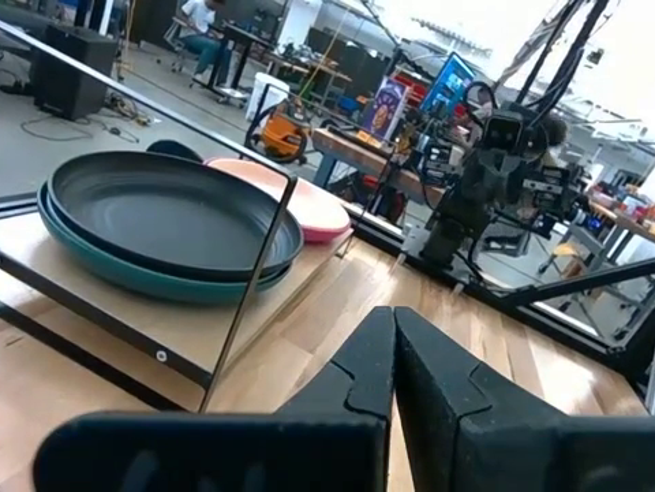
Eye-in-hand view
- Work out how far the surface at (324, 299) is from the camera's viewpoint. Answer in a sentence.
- Its depth is about 53 cm.
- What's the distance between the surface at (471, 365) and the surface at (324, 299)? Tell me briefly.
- Estimated: 46 cm.
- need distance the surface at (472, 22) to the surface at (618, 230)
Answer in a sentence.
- My estimate is 248 cm.
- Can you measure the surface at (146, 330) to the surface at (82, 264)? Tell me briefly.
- About 8 cm apart.
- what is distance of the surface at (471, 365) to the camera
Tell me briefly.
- Somewhere near 7 cm.
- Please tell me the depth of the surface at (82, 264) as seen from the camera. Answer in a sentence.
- The depth is 32 cm.
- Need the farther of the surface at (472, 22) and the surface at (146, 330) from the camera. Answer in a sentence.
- The surface at (472, 22) is deeper.
